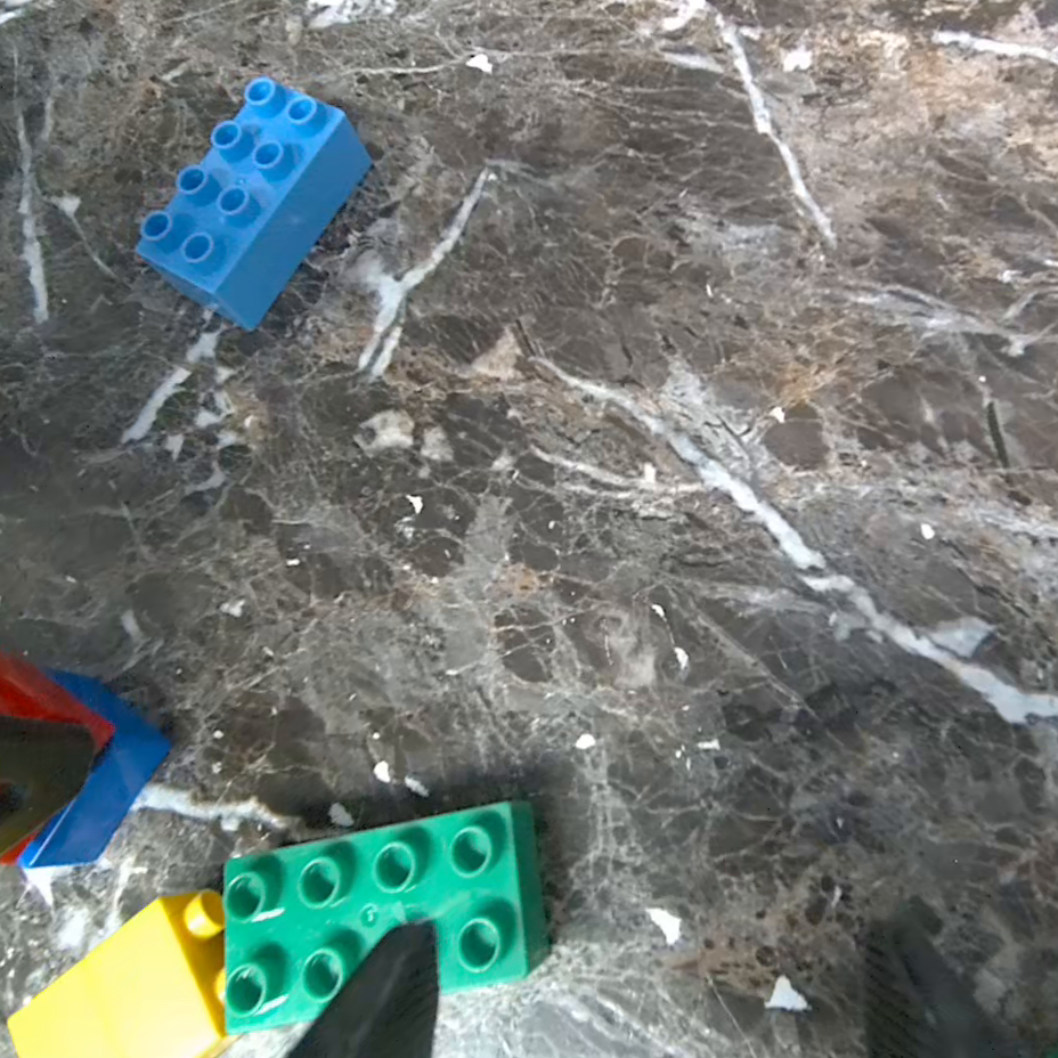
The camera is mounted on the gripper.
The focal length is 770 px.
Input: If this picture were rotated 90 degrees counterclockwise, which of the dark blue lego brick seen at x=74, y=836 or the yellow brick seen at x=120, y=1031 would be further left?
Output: the dark blue lego brick
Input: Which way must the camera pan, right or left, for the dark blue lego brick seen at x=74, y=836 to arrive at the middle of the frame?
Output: left
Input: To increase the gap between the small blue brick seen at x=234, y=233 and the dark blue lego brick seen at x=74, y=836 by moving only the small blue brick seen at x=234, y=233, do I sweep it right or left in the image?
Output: right
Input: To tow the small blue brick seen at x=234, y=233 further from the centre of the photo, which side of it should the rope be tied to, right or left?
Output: left
